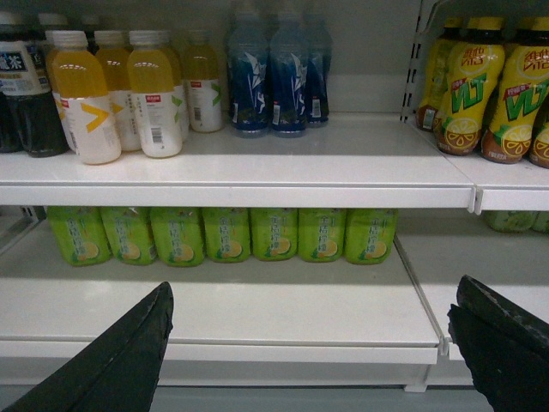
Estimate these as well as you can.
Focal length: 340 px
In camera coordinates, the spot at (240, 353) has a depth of 22.4 inches.
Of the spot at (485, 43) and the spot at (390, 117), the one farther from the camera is the spot at (390, 117).
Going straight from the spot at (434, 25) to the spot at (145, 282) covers 30.4 inches.
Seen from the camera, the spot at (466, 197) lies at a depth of 18.9 inches.
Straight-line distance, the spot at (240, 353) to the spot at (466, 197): 16.7 inches.
